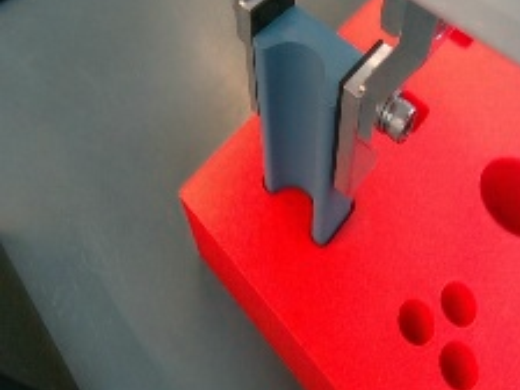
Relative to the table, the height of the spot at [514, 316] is 5 centimetres.
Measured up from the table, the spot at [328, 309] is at 5 centimetres.
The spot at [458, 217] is 5 centimetres above the table.
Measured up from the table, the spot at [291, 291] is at 5 centimetres.
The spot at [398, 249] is 5 centimetres above the table.
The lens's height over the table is 19 centimetres.
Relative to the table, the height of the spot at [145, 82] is 0 centimetres.
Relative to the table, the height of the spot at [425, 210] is 5 centimetres.
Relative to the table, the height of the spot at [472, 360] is 5 centimetres.
